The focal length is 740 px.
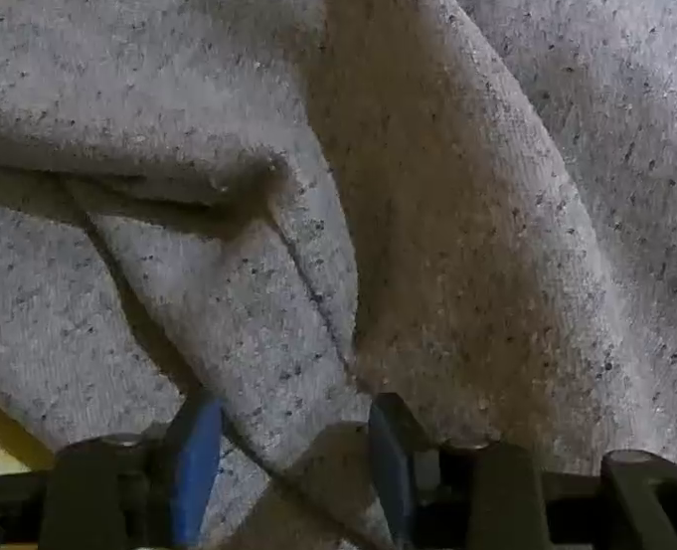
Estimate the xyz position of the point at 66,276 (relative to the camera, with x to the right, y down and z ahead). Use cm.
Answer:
(-7.1, 0.1, 18.6)

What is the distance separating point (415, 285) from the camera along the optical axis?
0.159 m

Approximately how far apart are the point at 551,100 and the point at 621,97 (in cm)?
1.9

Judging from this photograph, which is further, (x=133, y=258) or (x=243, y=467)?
(x=133, y=258)

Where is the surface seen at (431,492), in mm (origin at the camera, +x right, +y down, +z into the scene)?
(12, 29, 94)

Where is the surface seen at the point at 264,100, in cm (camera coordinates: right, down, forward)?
(-1.8, -4.4, 18.4)

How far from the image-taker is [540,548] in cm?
6.9

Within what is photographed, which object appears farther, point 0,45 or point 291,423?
point 0,45

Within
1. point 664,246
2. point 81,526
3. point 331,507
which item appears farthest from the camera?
point 664,246

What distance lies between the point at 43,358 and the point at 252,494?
6.7 cm

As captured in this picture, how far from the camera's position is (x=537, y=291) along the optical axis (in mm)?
145

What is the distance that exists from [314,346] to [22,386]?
7.4 centimetres

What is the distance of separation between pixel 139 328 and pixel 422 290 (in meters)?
0.070

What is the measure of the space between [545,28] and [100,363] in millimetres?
144

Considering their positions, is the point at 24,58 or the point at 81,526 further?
the point at 24,58

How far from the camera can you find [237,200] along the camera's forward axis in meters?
0.175

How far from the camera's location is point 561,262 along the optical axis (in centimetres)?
14.6

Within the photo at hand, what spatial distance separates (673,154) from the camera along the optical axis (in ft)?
0.555

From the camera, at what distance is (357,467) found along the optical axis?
14.3 centimetres

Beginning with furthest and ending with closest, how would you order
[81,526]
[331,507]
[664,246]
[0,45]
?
1. [0,45]
2. [664,246]
3. [331,507]
4. [81,526]

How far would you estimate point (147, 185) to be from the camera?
0.179 meters

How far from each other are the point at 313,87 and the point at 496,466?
123 millimetres

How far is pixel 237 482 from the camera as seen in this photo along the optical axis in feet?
0.492
